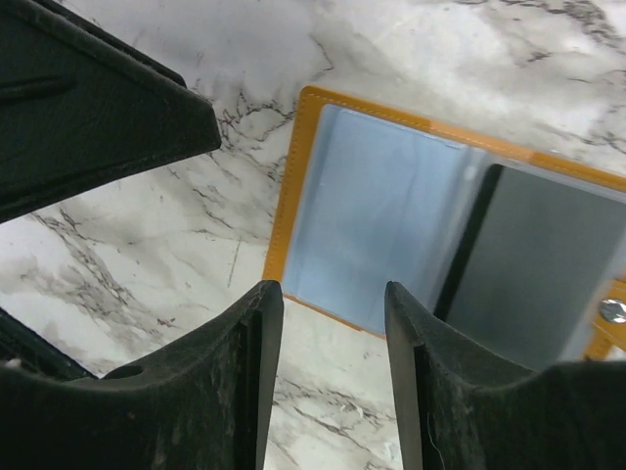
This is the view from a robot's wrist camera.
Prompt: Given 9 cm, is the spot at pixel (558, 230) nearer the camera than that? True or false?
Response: False

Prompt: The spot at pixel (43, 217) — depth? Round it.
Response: The spot at pixel (43, 217) sits about 28 cm away.

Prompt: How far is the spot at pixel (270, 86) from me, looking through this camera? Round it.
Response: The spot at pixel (270, 86) sits about 20 cm away.

